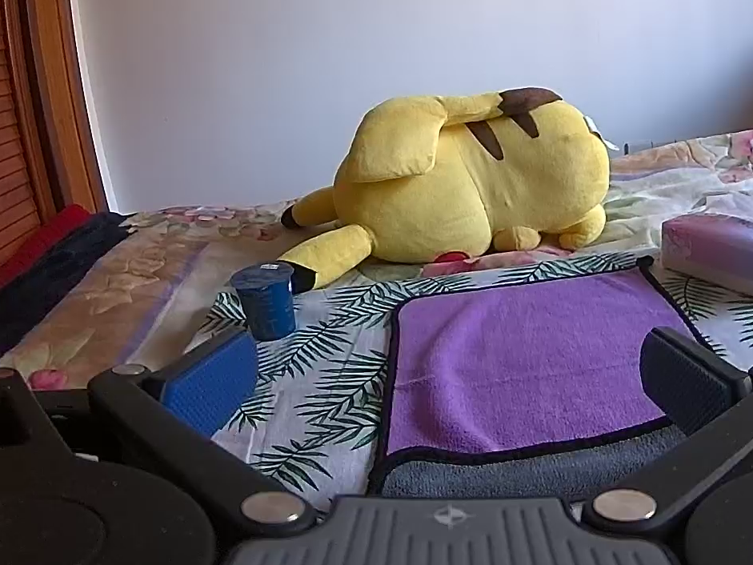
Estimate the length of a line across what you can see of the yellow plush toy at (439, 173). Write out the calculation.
Actual size: about 20.9 cm
Edges: (428, 96), (452, 252)
Size in the image = sqrt((452 - 428)^2 + (252 - 96)^2) = 158 px
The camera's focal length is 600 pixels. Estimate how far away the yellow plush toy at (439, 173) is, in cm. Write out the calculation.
Distance = focal length * actual size / size in the image = 600 * 20.9 / 158 = 79.4 cm
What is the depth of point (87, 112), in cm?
167.4
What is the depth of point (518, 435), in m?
0.400
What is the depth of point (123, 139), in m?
1.762
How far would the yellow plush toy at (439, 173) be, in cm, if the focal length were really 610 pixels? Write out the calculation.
Distance = focal length * actual size / size in the image = 610 * 20.9 / 158 = 80.7 cm
